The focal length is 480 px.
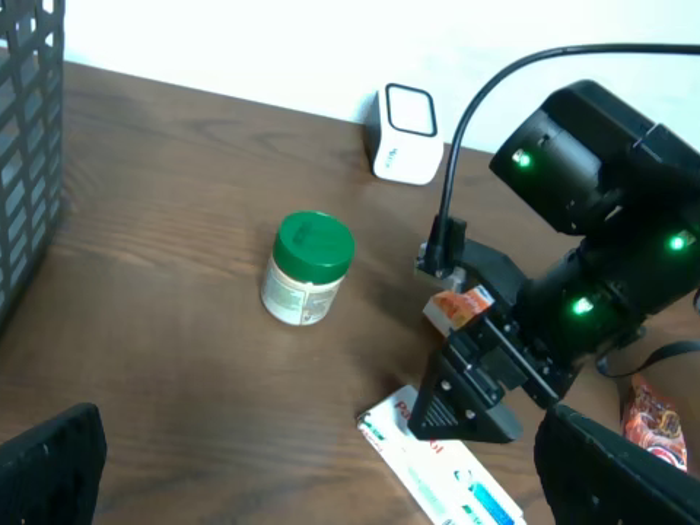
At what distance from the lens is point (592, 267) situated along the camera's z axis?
27.1cm

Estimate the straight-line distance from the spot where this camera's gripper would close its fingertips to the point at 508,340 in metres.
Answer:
0.22

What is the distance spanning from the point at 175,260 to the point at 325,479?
23.1 centimetres

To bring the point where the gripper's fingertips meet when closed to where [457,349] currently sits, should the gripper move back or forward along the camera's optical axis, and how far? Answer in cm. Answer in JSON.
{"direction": "forward", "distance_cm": 19.5}

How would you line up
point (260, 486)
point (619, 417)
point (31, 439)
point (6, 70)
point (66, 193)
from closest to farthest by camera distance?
point (31, 439) < point (6, 70) < point (260, 486) < point (66, 193) < point (619, 417)

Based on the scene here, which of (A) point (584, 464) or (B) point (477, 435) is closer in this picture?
(A) point (584, 464)

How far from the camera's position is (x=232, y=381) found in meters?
0.37

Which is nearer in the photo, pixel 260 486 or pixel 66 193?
pixel 260 486

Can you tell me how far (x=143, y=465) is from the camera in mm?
306

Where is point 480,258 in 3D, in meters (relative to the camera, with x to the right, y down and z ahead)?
(0.088, -0.003, 0.331)

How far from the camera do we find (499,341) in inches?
11.20

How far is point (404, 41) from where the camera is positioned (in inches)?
24.97

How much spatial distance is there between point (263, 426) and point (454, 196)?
0.42m

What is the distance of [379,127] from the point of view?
1.992 feet

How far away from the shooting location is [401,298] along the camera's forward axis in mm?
492

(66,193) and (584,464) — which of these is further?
(66,193)

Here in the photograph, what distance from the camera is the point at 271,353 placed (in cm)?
39.7

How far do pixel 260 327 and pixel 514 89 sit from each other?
0.53 meters

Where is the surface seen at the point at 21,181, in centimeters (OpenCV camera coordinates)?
(-20.5, -5.0, 27.9)

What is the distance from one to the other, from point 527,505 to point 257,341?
25.3 centimetres

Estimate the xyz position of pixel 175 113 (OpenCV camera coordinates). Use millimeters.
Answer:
(-222, -190, 586)

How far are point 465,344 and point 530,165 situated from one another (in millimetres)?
111

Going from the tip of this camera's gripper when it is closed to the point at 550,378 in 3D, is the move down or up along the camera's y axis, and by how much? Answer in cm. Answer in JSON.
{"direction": "down", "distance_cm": 3.4}

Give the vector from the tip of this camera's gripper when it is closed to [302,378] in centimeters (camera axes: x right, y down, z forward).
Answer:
(-3.3, 6.2, 29.7)

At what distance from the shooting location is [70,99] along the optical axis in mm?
538

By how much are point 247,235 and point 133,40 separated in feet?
1.09

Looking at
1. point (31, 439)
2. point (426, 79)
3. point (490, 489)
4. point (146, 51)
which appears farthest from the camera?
point (426, 79)
